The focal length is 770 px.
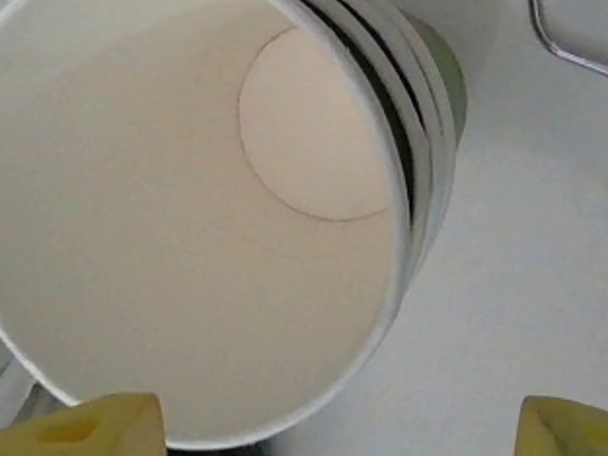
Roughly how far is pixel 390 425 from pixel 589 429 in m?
0.237

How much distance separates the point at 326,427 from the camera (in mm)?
324

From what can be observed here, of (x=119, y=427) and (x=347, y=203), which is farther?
(x=347, y=203)

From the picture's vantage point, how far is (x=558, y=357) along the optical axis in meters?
0.281

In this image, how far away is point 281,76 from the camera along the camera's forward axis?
0.817 ft

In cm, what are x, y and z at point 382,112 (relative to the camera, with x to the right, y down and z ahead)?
(1.4, -2.0, 13.0)

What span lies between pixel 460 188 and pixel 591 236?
1.89 inches

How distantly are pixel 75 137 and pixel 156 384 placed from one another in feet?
0.195

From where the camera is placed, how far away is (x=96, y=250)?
0.587 ft

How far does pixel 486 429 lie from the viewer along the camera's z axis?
0.980 ft

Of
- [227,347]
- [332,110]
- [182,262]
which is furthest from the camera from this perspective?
[332,110]

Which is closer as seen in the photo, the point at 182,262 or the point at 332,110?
the point at 182,262

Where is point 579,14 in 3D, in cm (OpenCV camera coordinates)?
(9.1, -7.0, 24.4)

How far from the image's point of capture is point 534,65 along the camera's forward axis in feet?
0.836

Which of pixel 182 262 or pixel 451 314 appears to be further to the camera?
pixel 451 314

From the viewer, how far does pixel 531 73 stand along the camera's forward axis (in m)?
0.256

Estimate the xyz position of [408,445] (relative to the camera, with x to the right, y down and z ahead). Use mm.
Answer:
(42, 86, 312)

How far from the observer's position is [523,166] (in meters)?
0.266

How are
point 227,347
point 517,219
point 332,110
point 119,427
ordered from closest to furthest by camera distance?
point 119,427, point 227,347, point 332,110, point 517,219

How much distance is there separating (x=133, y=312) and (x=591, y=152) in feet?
0.539

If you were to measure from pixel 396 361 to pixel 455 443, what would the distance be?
3.9cm

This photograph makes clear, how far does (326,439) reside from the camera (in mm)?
325

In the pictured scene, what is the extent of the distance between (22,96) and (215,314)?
0.217ft
